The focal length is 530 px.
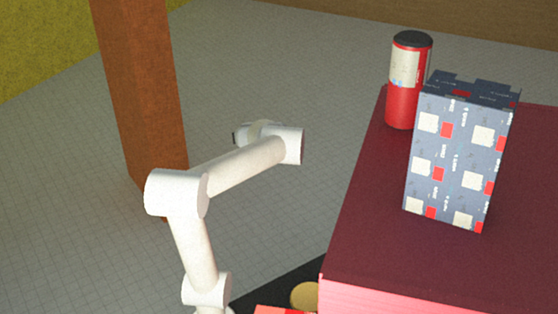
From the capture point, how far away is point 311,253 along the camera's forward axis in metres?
2.200

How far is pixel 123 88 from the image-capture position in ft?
7.126

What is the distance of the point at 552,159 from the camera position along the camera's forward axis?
69.4cm

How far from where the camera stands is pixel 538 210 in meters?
0.611

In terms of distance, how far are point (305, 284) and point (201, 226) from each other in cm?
27.9

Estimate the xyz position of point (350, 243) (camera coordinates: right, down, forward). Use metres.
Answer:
(0.078, 0.094, 0.575)

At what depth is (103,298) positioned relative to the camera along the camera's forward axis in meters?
2.046

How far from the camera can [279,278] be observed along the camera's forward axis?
1.119 metres

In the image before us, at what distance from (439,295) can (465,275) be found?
4.1 centimetres

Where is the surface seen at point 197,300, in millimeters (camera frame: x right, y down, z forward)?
(-137, 244, 918)

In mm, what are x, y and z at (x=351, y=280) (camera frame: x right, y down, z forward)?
(73, 125, 532)

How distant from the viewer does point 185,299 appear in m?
0.922

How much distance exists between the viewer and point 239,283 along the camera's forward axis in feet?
6.836

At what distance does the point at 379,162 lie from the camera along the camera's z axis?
69.6 cm

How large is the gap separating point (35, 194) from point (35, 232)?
273 millimetres
